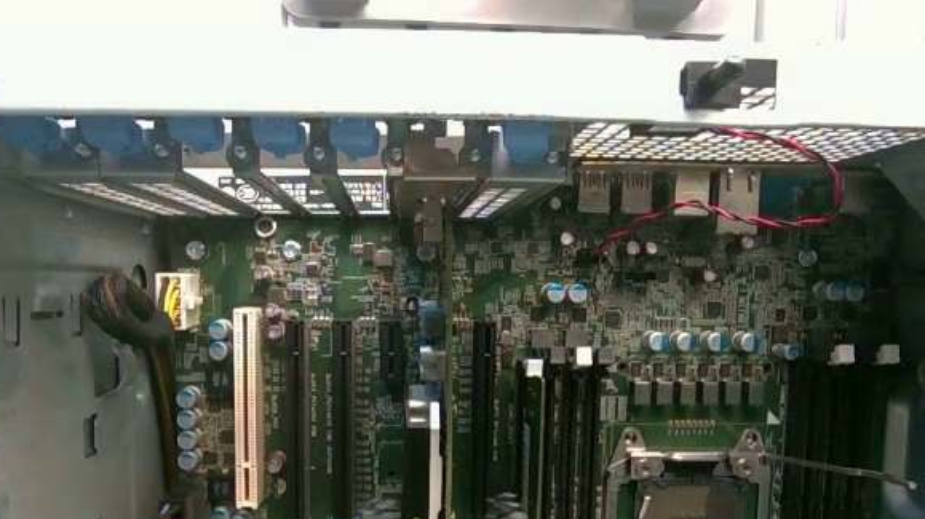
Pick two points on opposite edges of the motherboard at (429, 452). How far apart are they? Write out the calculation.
Actual span ≈ 27.0 cm
Opposite edges: (191, 475), (787, 418)
Span in the image = √((787 - 191)² + (475 - 418)²) = 599 px
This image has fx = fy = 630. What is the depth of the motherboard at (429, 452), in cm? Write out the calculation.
Distance = focal length × actual span / span in the image = 630 × 27.0 / 599 = 28.4 cm
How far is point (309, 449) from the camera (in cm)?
27.9
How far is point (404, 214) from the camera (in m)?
0.252
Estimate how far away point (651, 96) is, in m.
0.124
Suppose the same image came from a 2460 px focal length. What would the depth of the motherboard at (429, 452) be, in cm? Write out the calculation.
Distance = focal length × actual span / span in the image = 2460 × 27.0 / 599 = 110.9 cm
